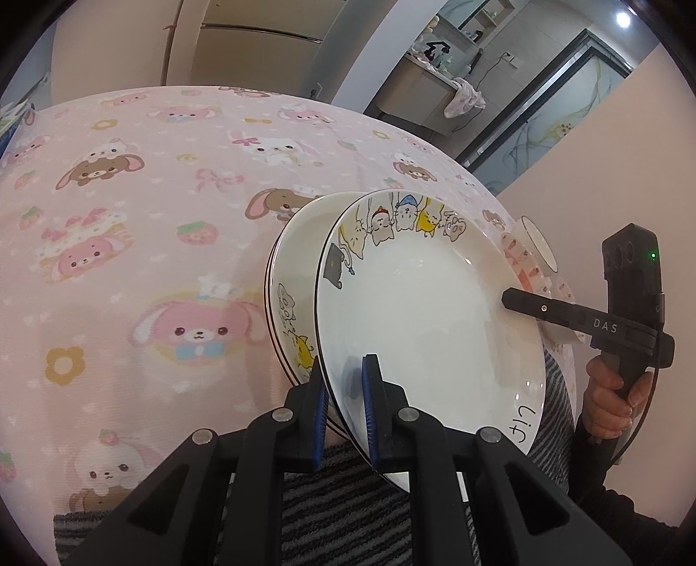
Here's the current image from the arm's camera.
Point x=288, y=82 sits 89 centimeters from the camera.
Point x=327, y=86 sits 116 centimeters from the camera.
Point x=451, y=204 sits 38 centimeters from the camera.
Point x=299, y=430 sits 8 centimeters from the camera.
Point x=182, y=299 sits 14 centimeters from the camera.
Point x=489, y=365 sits 19 centimeters from the camera.
